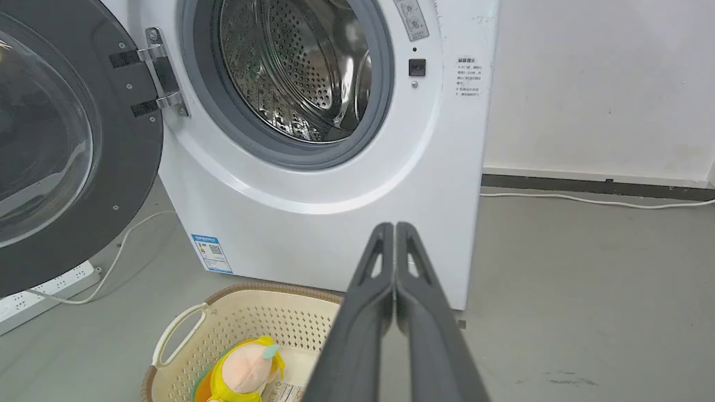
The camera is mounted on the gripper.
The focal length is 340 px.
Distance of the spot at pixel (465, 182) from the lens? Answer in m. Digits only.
0.498
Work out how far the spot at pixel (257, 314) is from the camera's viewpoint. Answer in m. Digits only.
0.630
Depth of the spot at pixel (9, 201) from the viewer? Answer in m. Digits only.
0.458
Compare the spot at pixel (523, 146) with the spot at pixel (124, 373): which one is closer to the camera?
spot at pixel (124, 373)
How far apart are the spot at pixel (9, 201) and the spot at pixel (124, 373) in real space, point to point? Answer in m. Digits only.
0.391
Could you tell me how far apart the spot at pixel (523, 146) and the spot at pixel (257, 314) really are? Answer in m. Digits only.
0.845
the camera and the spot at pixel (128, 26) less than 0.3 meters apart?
no
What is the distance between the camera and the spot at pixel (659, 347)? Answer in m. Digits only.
0.560
